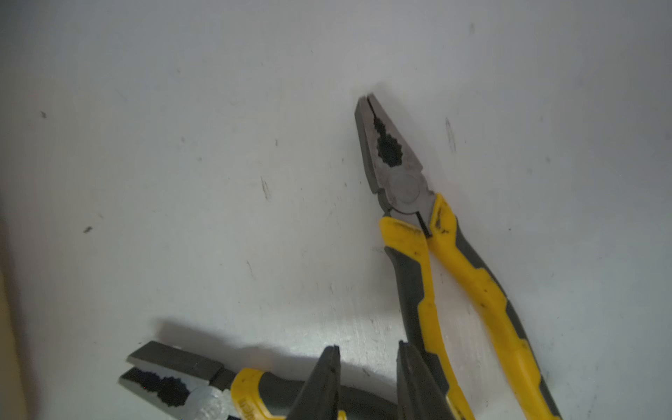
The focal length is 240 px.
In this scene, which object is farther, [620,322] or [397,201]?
[620,322]

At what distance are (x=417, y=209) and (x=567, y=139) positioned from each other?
0.307 ft

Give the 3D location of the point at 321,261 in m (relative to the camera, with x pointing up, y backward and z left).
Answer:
(-0.023, -0.129, 0.014)

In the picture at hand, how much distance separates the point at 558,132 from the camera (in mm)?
125

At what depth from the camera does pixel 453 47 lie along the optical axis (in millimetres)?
123

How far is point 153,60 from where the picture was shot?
0.124 m

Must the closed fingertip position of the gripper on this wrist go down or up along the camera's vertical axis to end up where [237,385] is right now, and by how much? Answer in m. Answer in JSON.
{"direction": "down", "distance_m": 0.026}

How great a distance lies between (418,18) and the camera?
4.84 inches

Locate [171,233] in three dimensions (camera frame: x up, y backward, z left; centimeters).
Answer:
(-0.9, -12.9, 9.6)

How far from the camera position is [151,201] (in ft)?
0.421

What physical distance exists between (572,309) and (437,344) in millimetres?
91

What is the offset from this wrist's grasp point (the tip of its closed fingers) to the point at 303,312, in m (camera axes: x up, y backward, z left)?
(0.002, -0.036, 0.029)

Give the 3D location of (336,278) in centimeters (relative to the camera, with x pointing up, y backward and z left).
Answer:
(-3.2, -12.9, 0.5)

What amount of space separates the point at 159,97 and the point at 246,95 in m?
0.047

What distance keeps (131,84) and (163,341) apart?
0.131 meters

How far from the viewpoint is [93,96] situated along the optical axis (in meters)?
0.126

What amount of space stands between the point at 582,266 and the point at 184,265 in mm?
218

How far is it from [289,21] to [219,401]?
0.183 metres

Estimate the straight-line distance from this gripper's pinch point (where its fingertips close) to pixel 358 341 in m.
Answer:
0.038

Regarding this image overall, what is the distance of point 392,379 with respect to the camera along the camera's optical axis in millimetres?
130

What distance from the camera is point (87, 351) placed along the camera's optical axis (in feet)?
0.428

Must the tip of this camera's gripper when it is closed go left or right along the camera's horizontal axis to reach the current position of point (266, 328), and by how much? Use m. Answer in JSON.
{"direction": "left", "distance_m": 0.049}

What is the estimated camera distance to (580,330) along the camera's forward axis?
0.427ft

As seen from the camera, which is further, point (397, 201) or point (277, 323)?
point (277, 323)
